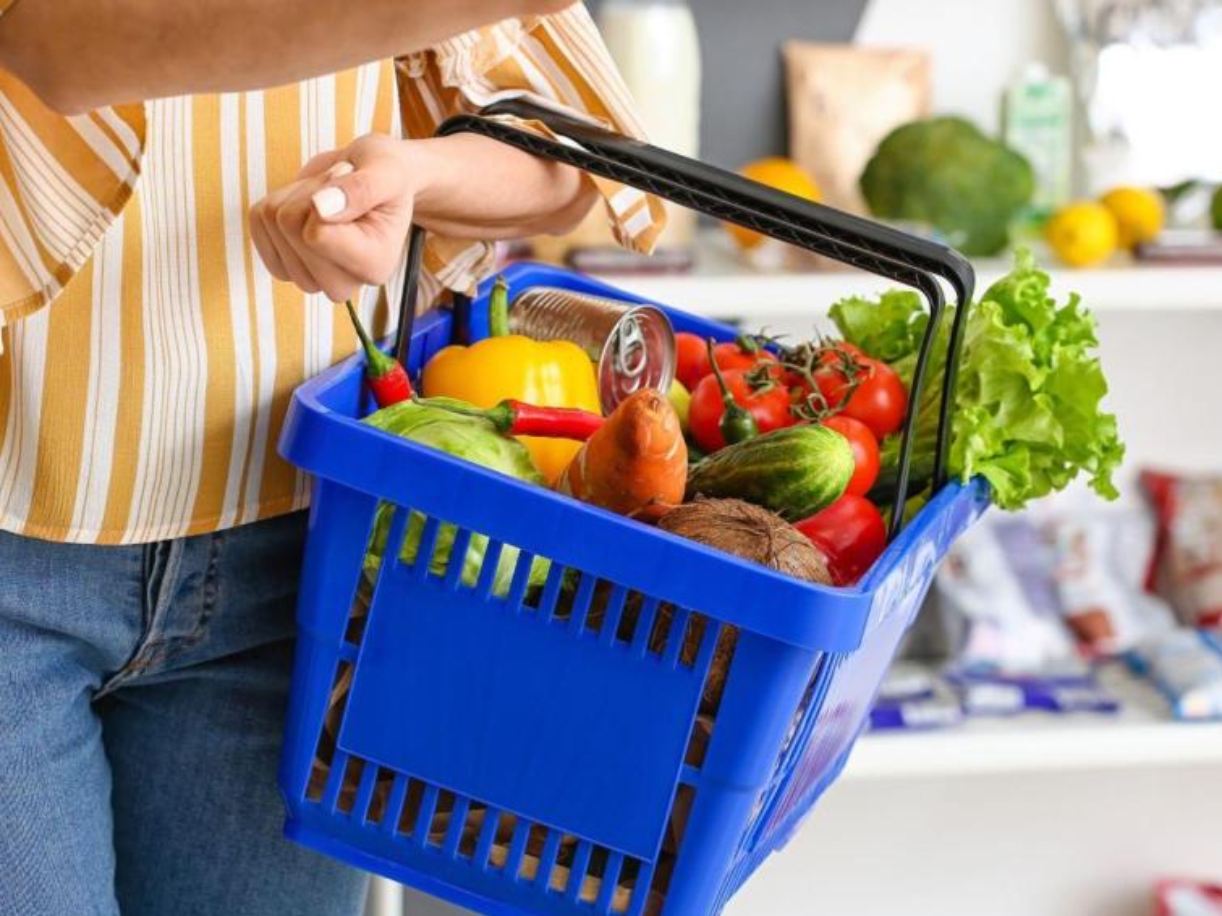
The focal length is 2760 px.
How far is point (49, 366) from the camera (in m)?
1.493
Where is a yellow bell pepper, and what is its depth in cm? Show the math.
Location: (518, 384)
Endpoints: (434, 355), (596, 411)
Apparent size = √((596 - 434)² + (411 - 355)²) = 171 px
Physical size ≈ 9.7 cm
Depth = focal length · physical size / apparent size = 2760 · 9.7 / 171 = 156.6 cm
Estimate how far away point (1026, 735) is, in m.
2.685
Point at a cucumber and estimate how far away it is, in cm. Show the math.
Location: (779, 471)
Endpoints: (687, 483), (852, 465)
Apparent size = √((852 - 687)² + (483 - 465)²) = 166 px
Physical size ≈ 9.0 cm
Depth = focal length · physical size / apparent size = 2760 · 9.0 / 166 = 149.6 cm
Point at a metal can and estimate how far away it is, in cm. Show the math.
Location: (601, 337)
Endpoints: (513, 295), (674, 371)
Apparent size = √((674 - 513)² + (371 - 295)²) = 178 px
Physical size ≈ 10.5 cm
Depth = focal length · physical size / apparent size = 2760 · 10.5 / 178 = 162.8 cm
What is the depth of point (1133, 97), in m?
2.940
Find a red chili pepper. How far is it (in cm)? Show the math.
Location: (528, 418)
Endpoints: (421, 403), (598, 426)
Apparent size = √((598 - 421)² + (426 - 403)²) = 178 px
Physical size ≈ 9.7 cm
Depth = focal length · physical size / apparent size = 2760 · 9.7 / 178 = 150.4 cm
